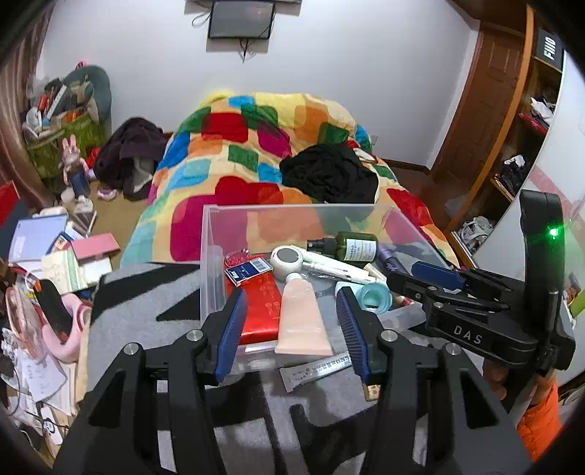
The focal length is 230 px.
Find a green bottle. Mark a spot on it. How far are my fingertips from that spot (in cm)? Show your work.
Where the fingertips would meet: at (292, 294), depth ≈ 13.1 cm
Green bottle: at (356, 249), depth ≈ 27.4 cm
Forward = object depth - fingertip depth = 27.4 - 13.1 = 14.3 cm
Right of the fingertips ≈ 8.0 cm
Down from the fingertips ≈ -1.7 cm
Straight-line distance = sqrt(forward^2 + right^2 + down^2) = sqrt(14.3^2 + 8.0^2 + (-1.7)^2) = 16.5 cm
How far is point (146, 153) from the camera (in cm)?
64.3
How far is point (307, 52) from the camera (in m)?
1.191
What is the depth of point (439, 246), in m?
0.546
